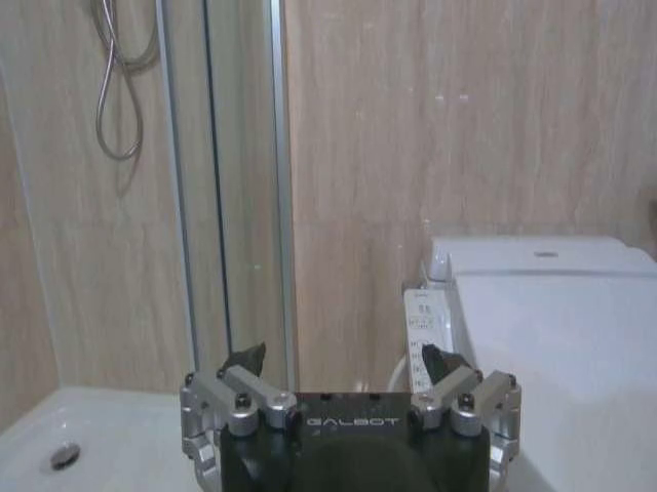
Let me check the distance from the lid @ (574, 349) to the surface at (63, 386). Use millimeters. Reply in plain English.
The lid @ (574, 349) and the surface at (63, 386) are 1527 mm apart.
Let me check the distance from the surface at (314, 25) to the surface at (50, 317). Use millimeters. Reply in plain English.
The surface at (314, 25) and the surface at (50, 317) are 1157 mm apart.
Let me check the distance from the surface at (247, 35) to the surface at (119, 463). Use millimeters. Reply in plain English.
The surface at (247, 35) and the surface at (119, 463) are 987 mm apart.
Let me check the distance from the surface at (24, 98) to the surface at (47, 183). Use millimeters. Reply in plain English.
The surface at (24, 98) and the surface at (47, 183) are 198 mm apart.
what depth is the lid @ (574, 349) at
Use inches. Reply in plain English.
Along the camera's viewing axis, the lid @ (574, 349) is 20.4 in out.
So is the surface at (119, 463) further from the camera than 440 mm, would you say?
Yes
